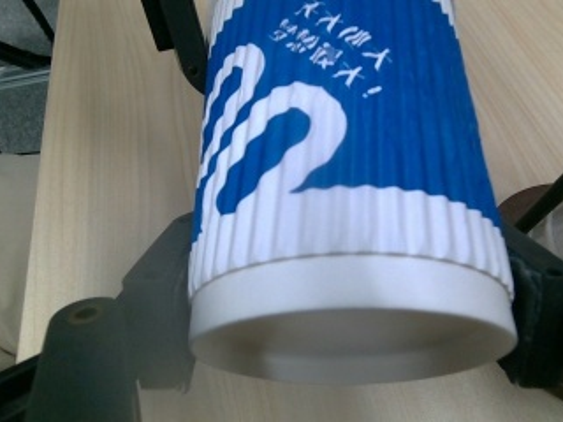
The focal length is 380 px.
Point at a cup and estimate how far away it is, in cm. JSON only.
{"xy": [350, 283], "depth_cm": 5.2}
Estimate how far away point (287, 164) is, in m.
0.060
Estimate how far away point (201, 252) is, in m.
0.065
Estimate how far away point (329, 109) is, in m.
0.062
